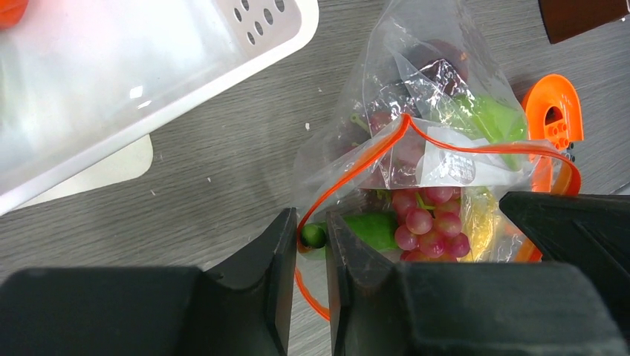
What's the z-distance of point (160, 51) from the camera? Roughly 7.6 inches from the viewpoint.
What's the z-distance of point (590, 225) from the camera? Roughly 6.2 inches from the viewpoint.
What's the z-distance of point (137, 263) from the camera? Roughly 7.8 inches from the viewpoint.
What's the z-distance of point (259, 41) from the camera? Roughly 7.4 inches from the viewpoint.
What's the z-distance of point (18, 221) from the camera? Roughly 6.8 inches from the viewpoint.
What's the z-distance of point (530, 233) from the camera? Roughly 7.1 inches from the viewpoint.
